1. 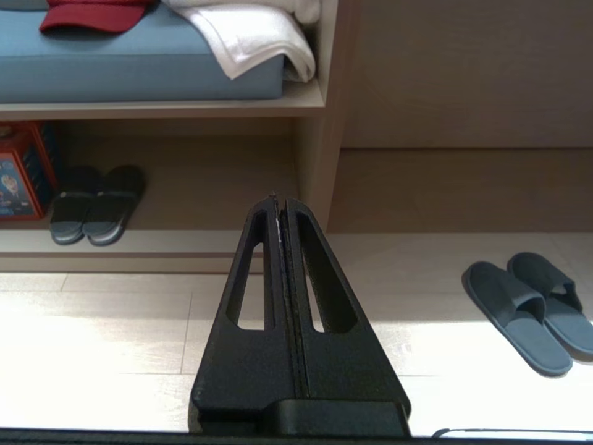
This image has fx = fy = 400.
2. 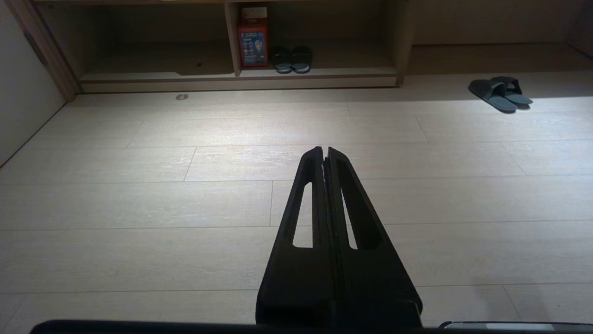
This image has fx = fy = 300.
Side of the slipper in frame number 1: right.
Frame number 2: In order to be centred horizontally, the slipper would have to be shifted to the left.
